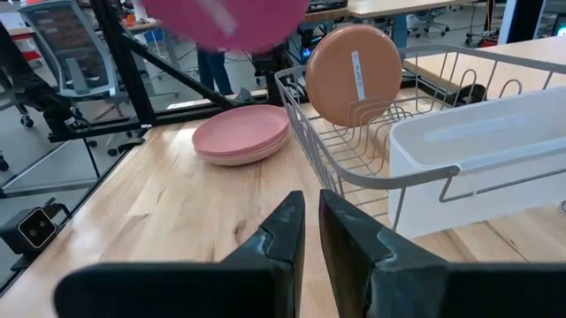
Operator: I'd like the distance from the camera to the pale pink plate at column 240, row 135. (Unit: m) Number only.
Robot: 0.587
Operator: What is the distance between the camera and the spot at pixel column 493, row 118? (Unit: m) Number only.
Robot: 0.244
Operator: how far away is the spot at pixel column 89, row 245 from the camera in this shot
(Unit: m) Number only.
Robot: 0.400
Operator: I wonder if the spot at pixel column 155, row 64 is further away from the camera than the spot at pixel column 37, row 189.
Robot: no
